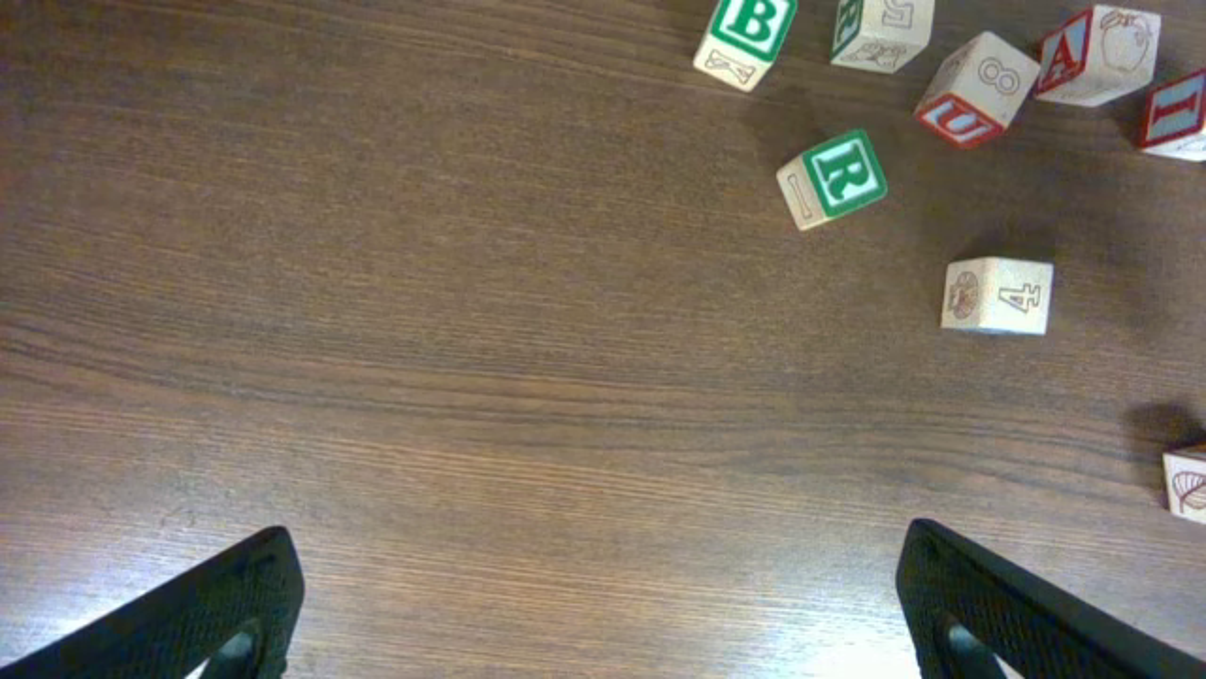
Sorting the image centre and the green-faced block at 843,168 by x ascending, which comes first, the object or the centre?

the centre

Which way in the image should the top block at 1099,53 be dragged so it ends up nearer the green-faced block at 843,168, left or right?

left

